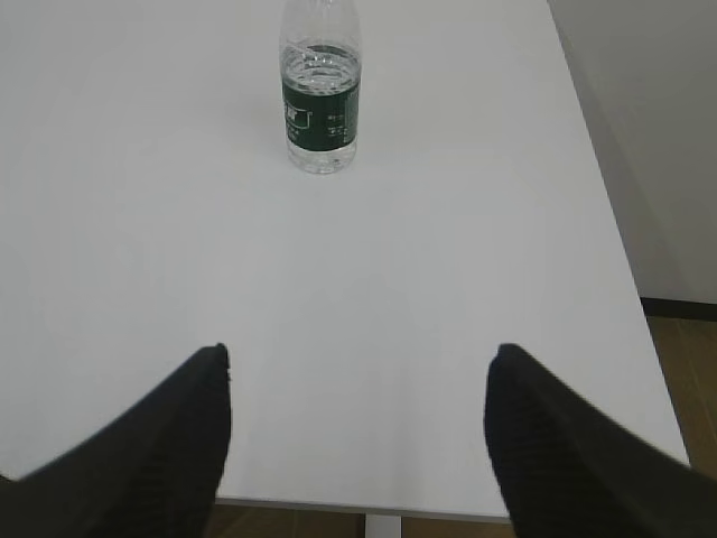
(1) What is the depth value of point (408,321)? Report lengths in mm.
Solution: 381 millimetres
(2) Verify: the bottle at (320,95) has smaller depth from the camera than point (681,401). True or false?
Solution: true
(3) How far away does point (643,378) sit from the point where this was shot? Report lengths in mm.
Solution: 371 millimetres
(4) Depth estimate for point (553,515), please. Report lengths in mm.
Solution: 86 millimetres
